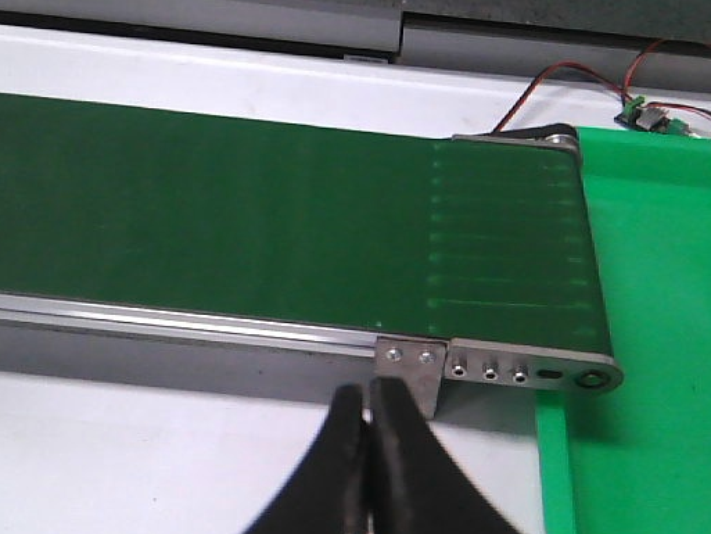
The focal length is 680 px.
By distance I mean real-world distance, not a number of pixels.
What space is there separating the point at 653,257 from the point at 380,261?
0.621 ft

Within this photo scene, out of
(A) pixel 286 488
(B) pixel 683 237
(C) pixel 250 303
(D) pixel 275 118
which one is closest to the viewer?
(A) pixel 286 488

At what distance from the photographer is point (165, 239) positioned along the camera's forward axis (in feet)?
1.117

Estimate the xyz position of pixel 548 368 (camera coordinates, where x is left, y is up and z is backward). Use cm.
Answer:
(-8.8, -4.6, -30.8)

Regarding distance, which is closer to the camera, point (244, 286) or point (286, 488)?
point (286, 488)

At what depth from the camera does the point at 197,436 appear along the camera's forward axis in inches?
14.12

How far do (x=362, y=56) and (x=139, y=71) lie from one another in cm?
17.1

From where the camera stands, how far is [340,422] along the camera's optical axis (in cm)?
9.7

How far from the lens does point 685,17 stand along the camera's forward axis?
17.86 inches

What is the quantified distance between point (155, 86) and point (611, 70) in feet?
1.122

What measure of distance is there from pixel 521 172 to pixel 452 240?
64mm

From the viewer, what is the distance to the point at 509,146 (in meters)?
0.385

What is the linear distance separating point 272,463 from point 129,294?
0.111 metres

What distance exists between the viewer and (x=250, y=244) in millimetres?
340

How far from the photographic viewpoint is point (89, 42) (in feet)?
1.764

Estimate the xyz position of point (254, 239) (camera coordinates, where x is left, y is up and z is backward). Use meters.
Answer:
(0.051, 0.014, -0.343)

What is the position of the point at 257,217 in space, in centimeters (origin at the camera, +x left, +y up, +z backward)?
(5.1, 2.6, -35.1)

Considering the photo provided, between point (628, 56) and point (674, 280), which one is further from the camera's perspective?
point (628, 56)

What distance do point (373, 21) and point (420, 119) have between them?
85mm

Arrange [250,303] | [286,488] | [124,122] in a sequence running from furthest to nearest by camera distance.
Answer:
1. [124,122]
2. [250,303]
3. [286,488]

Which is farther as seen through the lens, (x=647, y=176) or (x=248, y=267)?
(x=647, y=176)

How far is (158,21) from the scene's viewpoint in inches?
21.07

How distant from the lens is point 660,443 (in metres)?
0.343
